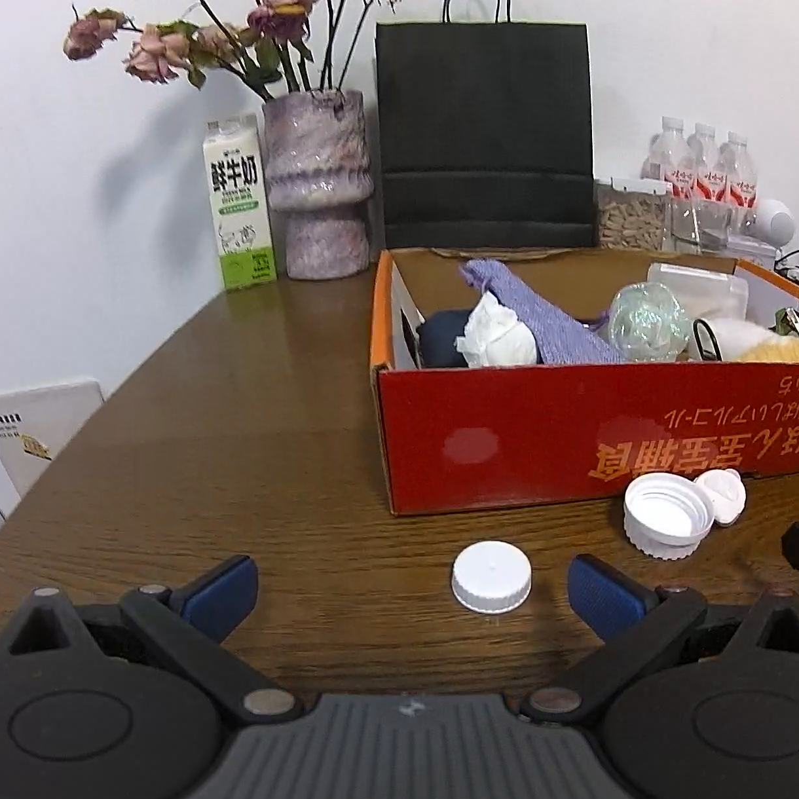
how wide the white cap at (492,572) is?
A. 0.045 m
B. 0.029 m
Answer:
B
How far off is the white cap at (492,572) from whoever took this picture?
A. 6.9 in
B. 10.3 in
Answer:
A
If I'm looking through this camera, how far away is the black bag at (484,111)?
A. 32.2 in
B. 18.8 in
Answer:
B
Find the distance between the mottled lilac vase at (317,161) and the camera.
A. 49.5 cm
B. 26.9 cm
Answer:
A
